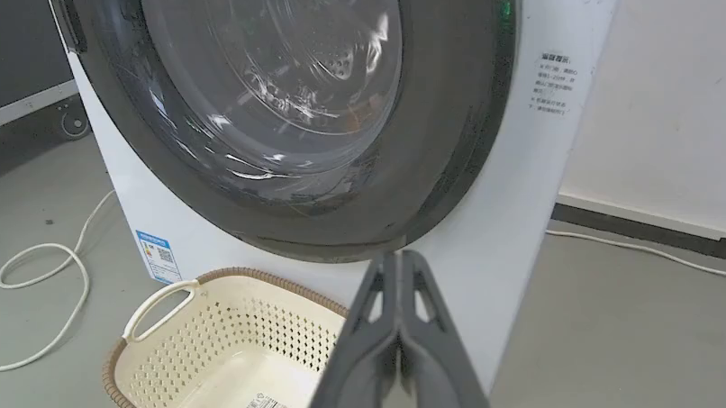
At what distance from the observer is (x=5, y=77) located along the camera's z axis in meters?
1.08

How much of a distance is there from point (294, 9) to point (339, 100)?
9.7cm

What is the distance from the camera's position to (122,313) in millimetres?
771

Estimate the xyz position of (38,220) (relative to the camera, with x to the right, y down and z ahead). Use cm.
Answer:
(-73.1, 3.7, 101.4)

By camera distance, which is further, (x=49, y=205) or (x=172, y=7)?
(x=49, y=205)

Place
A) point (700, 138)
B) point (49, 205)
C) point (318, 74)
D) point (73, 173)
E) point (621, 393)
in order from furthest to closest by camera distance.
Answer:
1. point (73, 173)
2. point (49, 205)
3. point (700, 138)
4. point (621, 393)
5. point (318, 74)

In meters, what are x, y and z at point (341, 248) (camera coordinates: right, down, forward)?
(-0.024, 0.049, 0.490)

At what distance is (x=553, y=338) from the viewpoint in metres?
0.72

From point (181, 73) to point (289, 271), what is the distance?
0.28 m

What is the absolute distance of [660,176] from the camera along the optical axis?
33.58 inches

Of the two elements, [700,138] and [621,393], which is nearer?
[621,393]

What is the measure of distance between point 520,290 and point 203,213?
39.7 centimetres

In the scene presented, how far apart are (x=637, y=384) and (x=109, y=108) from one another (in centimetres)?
84.3

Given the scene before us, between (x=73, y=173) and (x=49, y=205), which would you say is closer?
(x=49, y=205)

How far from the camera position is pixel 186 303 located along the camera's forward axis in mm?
612

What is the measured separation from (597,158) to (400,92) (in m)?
0.68

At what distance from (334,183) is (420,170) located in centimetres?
10.8

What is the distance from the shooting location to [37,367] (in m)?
0.68

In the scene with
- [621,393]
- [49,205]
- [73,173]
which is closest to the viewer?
[621,393]

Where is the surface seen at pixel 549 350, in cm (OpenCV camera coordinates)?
(31.2, 24.5, 70.4)

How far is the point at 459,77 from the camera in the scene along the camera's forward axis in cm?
34.7

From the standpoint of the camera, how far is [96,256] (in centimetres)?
90.3

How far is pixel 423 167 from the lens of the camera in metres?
0.40
